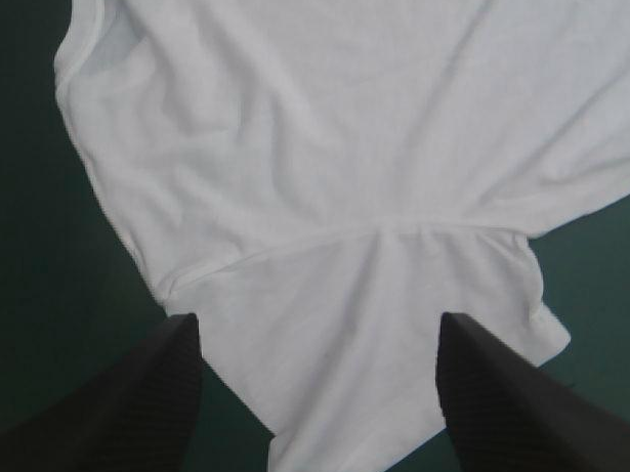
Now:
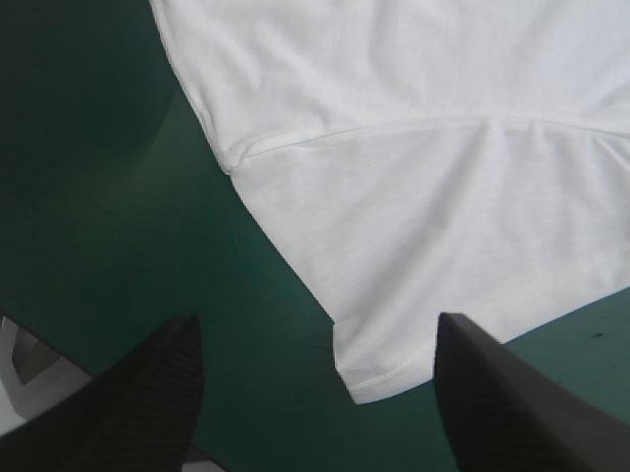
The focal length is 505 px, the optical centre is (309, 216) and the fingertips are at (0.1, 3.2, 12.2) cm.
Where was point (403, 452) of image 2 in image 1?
out of view
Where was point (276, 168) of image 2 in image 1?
[203, 295]
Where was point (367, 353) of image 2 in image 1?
[297, 469]
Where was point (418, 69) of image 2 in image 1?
[315, 190]
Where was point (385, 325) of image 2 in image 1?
[313, 437]
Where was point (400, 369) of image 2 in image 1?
out of view
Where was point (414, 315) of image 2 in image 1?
[341, 423]
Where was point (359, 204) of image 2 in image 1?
[281, 318]
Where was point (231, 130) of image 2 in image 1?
[160, 266]
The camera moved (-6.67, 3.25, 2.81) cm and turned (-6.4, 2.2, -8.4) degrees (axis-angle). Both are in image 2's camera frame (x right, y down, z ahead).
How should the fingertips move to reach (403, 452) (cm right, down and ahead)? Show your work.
Match in image 1: out of view, so can't triangulate
Depth by eye ≈ 29.1 cm
Right of the camera ≈ 5.3 cm
Down from the camera ≈ 13.4 cm
Offset = (right, down, depth) - fingertips = (5.3, 13.4, 29.1) - (0.1, 3.2, 12.2) = (5.2, 10.2, 16.9) cm
Is that point where the fingertips would close? no
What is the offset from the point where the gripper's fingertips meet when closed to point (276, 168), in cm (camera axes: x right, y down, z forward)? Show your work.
Match in image 1: (203, 295)
Lens distortion: small
Without the rotation = (203, 295) rotated by (6.4, -2.2, 8.4) degrees = (177, 221)
Parallax in x = 177 - 276 = -99 px
Pixels from centre = 177 - 309 = -132 px
Depth = (focal length × move right - pixels from centre × move ahead) / parallax = (505 × (-6.67) - (-132) × 2.81) / (-99) = (-3368.35 - (-370.92)) / (-99) = -2997.43 / (-99) = 30.3 cm
Right of the camera = (x - centre x) × depth / focal length = (276 - 309) × 30.3 / 505 = -2.0 cm
Down from the camera = (y - centre y) × depth / focal length = (168 - 216) × 30.3 / 505 = -2.9 cm
Offset = (right, down, depth) - fingertips = (-2.0, -2.9, 30.3) - (0.1, 3.2, 12.2) = (-2.1, -6.1, 18.1) cm
Is that point where the fingertips would close? no
